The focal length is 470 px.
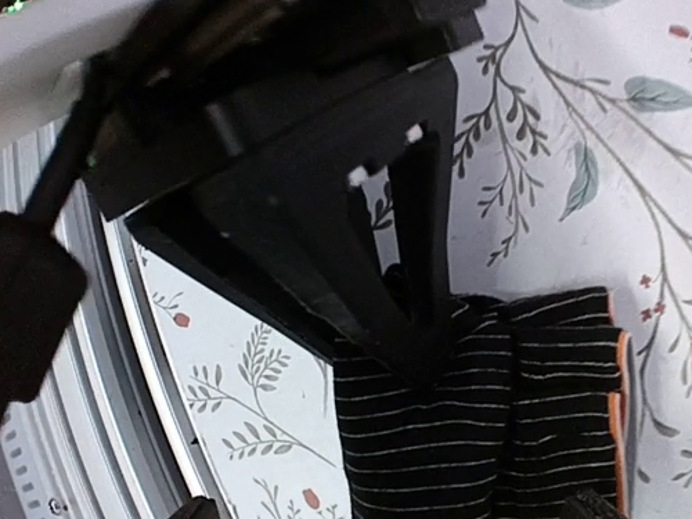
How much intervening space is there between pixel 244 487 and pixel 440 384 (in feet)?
0.337

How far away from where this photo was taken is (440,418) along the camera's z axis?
4.27 inches

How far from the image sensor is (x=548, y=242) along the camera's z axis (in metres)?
0.139

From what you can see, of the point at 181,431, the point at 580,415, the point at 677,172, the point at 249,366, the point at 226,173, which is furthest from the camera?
the point at 181,431

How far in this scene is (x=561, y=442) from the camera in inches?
4.11

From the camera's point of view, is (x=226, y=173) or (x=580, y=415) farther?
(x=580, y=415)

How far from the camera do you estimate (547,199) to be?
0.140 m

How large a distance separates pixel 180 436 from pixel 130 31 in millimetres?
190

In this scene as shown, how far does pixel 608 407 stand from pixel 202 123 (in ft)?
0.356

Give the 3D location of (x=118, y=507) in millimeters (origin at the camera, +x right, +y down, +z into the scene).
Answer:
(-115, 119, 192)

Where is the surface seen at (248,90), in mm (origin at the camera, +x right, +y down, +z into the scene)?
(-14, -24, 63)

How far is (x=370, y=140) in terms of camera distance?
85 mm

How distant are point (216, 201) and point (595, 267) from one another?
11.5cm

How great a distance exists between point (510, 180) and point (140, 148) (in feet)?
0.369

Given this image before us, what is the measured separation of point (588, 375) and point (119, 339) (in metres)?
0.211

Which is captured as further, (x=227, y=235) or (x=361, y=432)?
(x=361, y=432)

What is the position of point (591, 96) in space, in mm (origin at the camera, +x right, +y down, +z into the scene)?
(81, -56, 137)

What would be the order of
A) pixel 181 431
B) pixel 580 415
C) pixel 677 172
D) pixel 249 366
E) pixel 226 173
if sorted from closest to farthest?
pixel 226 173, pixel 580 415, pixel 677 172, pixel 249 366, pixel 181 431

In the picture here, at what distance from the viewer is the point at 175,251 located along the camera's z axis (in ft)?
0.321

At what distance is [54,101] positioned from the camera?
0.071 m

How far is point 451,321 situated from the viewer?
0.121 metres

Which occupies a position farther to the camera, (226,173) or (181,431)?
(181,431)

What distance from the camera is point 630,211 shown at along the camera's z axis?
13.0 centimetres
